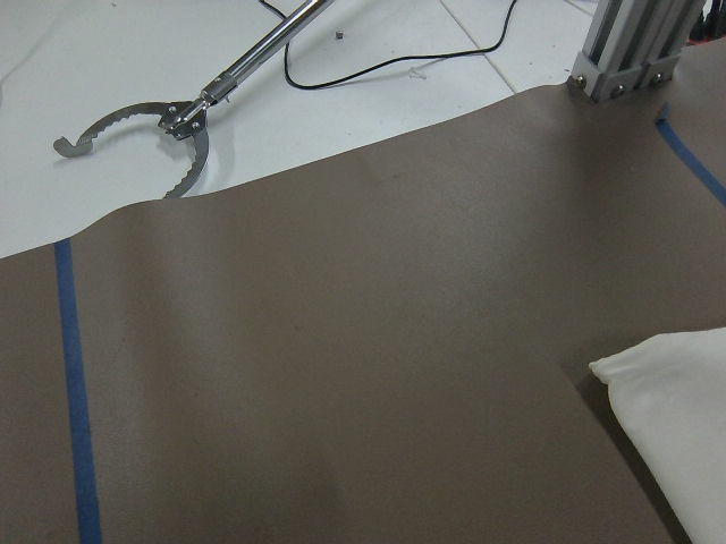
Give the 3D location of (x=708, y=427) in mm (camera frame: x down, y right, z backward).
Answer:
(75, 168, -257)

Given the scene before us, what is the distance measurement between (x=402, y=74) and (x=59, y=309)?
41.2 centimetres

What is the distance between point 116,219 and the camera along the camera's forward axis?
0.338 m

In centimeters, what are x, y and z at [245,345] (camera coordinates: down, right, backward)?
(3.9, -6.5, -29.0)

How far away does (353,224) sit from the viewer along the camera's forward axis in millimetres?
330

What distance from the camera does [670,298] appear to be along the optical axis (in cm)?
29.4

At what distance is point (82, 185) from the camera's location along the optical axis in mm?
496

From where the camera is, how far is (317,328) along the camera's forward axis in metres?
0.294

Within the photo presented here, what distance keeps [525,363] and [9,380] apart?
27.7 cm

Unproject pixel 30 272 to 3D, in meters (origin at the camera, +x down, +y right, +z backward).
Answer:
(-0.002, -0.203, -0.321)

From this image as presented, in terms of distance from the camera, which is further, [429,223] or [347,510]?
[429,223]

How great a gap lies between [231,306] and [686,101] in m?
0.346

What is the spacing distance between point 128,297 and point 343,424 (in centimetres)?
14.8

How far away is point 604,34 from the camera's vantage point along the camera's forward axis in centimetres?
34.1

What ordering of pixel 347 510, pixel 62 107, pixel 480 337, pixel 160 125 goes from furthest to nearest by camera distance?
pixel 62 107 > pixel 160 125 > pixel 480 337 > pixel 347 510

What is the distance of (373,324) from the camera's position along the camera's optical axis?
0.964ft

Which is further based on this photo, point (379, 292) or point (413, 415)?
point (379, 292)

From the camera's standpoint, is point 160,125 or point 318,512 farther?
point 160,125

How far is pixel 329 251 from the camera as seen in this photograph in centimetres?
32.1

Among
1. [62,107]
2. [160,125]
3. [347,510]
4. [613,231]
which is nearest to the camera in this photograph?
[347,510]

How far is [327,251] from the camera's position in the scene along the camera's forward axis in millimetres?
321

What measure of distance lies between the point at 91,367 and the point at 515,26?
1.835 feet

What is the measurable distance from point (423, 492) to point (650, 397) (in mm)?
124
